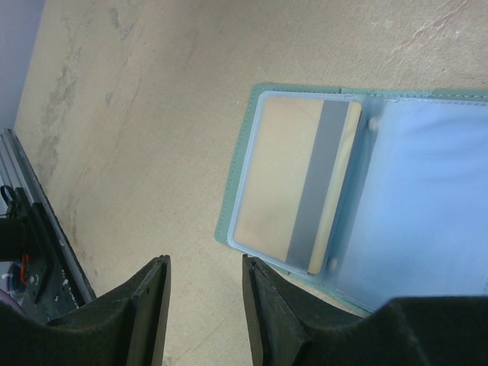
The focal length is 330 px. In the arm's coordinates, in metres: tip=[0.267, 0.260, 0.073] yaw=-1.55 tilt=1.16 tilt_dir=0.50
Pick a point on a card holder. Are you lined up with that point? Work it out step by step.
Card holder: at (417, 232)
Spot straight below the gripper: (284, 265)
Gap right in the picture ≈ 0.071 m
Gap up in the picture ≈ 0.014 m
Picture right, in the arm's axes = (cos(yaw), sin(yaw)) = (cos(-1.55), sin(-1.55)) = (0.021, -1.000)
Picture up, in the arm's axes = (-sin(yaw), cos(yaw)) = (1.000, 0.021)
Move = gap right * picture right + gap up * picture up = 0.071 * (0.021, -1.000) + 0.014 * (1.000, 0.021) = (0.015, -0.071) m
Target = tip + move = (0.267, 0.260) + (0.015, -0.071) = (0.282, 0.189) m
Distance to move = sqrt(0.015^2 + (-0.071)^2) = 0.073 m
Lined up (within 0.02 m)? 0.073 >= 0.02, so no
